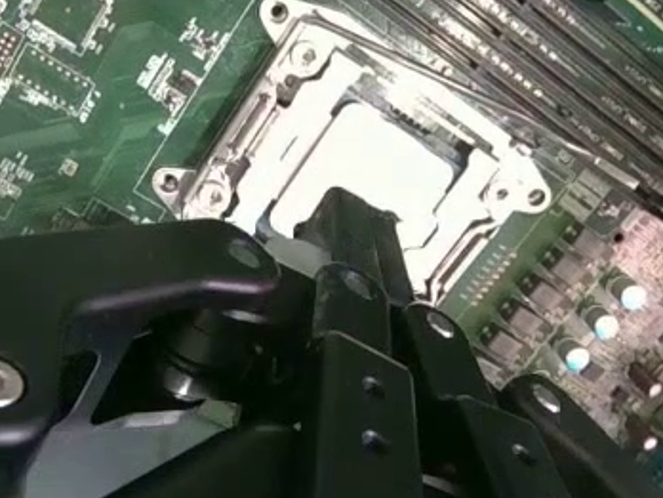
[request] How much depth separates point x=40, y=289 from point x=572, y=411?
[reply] 3.4 centimeters
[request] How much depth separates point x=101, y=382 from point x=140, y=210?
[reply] 12.5 centimeters
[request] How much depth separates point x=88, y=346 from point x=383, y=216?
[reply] 6.9 centimeters
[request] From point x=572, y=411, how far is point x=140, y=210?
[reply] 14.4 centimeters
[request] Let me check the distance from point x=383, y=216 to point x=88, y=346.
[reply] 8.2 centimeters
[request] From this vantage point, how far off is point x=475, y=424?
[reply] 9.6 centimeters
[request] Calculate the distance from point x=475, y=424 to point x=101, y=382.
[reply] 4.8 centimeters
